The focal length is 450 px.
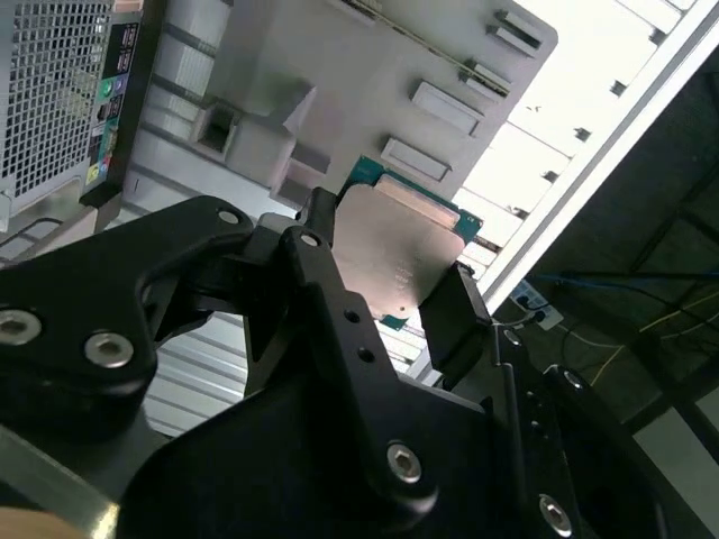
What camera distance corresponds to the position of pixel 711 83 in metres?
1.071

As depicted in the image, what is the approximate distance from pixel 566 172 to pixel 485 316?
29.6 cm

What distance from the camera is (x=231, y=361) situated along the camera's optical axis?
1.629 ft

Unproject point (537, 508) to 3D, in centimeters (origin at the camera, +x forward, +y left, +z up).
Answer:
(6.6, -2.7, -3.6)

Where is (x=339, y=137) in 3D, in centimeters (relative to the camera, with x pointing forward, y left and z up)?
(35.9, 1.5, 10.5)

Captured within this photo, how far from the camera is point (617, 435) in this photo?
0.097 meters

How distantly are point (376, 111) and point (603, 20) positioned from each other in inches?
6.86

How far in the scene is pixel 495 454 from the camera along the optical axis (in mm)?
80

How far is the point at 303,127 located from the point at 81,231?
0.614 ft

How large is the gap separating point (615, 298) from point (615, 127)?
120.1cm

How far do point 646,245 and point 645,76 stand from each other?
3.752 ft

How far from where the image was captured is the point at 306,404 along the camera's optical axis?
0.239 feet

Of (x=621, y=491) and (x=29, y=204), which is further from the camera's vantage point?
(x=29, y=204)

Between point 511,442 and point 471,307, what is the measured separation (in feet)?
0.184

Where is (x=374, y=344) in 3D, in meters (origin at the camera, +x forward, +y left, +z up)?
(0.082, -0.003, -0.014)

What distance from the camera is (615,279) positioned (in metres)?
1.308

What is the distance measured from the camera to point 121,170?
367 millimetres

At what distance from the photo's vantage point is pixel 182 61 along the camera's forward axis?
0.338 m

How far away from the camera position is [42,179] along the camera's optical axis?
0.911ft

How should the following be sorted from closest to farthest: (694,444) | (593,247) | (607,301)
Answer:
(593,247) → (607,301) → (694,444)

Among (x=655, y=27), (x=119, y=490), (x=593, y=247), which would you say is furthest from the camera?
(x=593, y=247)

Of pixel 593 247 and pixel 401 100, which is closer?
pixel 401 100

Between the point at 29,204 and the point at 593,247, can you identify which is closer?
the point at 29,204
